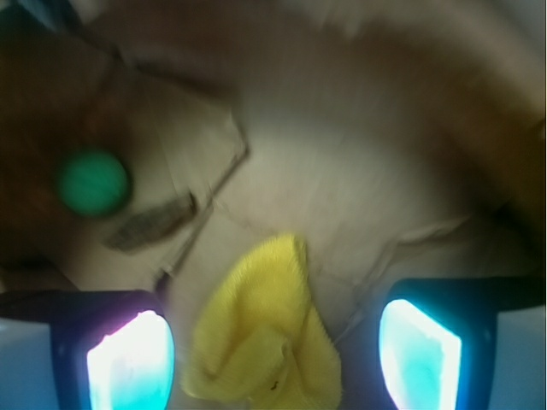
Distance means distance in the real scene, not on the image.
the point at (59, 243) distance from the point at (359, 380) - 8.3 inches.
depth at the point at (95, 217) - 7.1 inches.
distance between the point at (308, 317) and the point at (107, 61) - 7.5 inches.
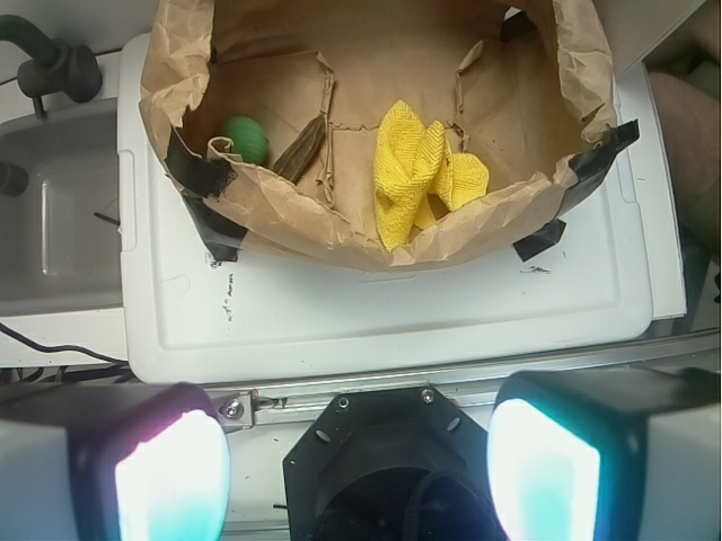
the point at (455, 245) distance from the point at (257, 407) - 7.8 inches.
depth at the point at (683, 310) - 10.7 inches.
distance between the point at (683, 310) and the point at (314, 98) - 13.3 inches.
